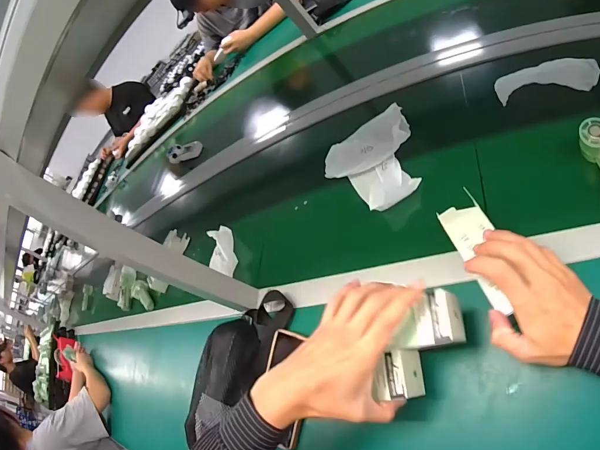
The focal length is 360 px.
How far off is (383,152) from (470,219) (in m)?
0.21

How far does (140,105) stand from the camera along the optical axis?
7.223 feet

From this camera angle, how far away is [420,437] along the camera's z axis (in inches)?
13.20

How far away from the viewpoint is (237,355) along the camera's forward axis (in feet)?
1.63

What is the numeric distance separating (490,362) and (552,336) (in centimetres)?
9.4

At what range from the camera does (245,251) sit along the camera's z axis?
0.73m

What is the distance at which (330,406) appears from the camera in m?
0.29

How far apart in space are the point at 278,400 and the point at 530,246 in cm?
27.5

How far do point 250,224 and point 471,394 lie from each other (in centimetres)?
52.8

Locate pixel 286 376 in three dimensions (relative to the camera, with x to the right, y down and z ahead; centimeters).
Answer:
(-1.8, 13.8, 31.5)

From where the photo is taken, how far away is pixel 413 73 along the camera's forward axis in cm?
61.4

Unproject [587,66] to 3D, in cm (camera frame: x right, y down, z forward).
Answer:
(36.4, -23.6, 33.6)

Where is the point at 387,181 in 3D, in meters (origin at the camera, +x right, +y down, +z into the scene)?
(0.123, -0.063, 0.499)

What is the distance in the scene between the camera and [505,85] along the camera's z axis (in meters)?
0.43

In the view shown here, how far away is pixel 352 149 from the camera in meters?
0.57

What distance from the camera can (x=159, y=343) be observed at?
32.12 inches
